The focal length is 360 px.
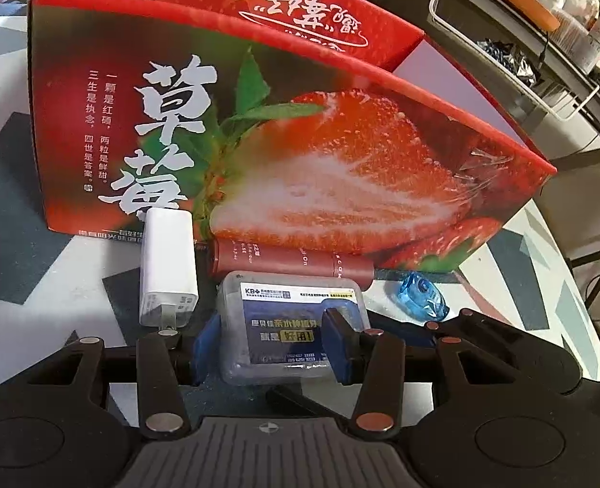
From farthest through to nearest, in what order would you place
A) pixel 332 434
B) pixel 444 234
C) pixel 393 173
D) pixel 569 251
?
pixel 569 251 → pixel 444 234 → pixel 393 173 → pixel 332 434

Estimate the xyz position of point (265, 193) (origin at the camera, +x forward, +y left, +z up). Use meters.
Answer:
(0.167, 0.016, 0.024)

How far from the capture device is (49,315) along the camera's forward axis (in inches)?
5.38

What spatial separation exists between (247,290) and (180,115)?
3.19 inches

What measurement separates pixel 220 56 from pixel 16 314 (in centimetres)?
14.6

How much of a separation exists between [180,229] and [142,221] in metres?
0.025

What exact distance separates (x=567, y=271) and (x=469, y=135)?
0.453 metres

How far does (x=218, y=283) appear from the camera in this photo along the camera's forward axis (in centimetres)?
18.4

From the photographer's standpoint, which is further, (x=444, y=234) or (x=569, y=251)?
(x=569, y=251)

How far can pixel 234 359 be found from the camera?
0.144 metres

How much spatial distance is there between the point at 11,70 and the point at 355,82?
0.303 metres

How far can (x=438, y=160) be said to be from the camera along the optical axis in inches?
6.72

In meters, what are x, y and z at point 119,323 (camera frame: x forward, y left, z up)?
(0.153, 0.085, -0.039)

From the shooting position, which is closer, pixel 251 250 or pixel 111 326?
pixel 111 326

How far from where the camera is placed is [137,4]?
86mm

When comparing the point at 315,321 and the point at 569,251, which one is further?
the point at 569,251

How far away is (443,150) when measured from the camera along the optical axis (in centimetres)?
16.6

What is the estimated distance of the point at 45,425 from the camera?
4.9 centimetres

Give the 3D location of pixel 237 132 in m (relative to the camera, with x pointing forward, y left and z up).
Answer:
(0.136, 0.024, 0.044)

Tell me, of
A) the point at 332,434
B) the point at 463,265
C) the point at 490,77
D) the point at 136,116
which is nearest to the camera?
the point at 332,434

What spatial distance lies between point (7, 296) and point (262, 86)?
15.3 cm

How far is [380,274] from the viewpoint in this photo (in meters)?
0.252

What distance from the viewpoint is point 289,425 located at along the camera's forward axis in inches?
2.42
